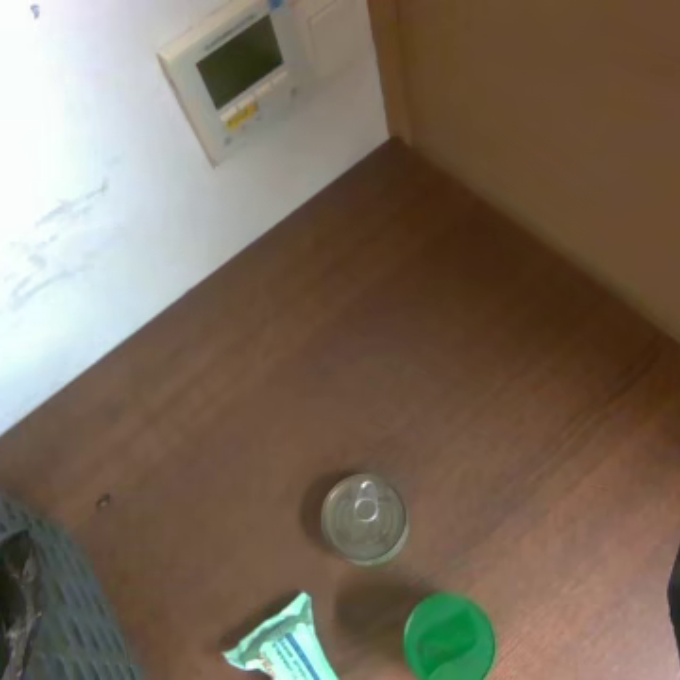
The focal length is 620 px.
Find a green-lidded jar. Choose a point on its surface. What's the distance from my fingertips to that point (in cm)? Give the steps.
Where the fingertips would meet: pixel (359, 563), depth ≈ 9.5 cm
Green-lidded jar: pixel (448, 629), depth ≈ 43.6 cm
Forward = object depth - fingertip depth = 43.6 - 9.5 = 34.1 cm
Right of the fingertips ≈ 6.3 cm
Down from the fingertips ≈ 17.4 cm
Distance = √(forward² + right² + down²) = √(34.1² + 6.3² + 17.4²) = 38.8 cm
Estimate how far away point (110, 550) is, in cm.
58.1
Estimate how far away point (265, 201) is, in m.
0.696
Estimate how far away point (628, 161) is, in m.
0.509
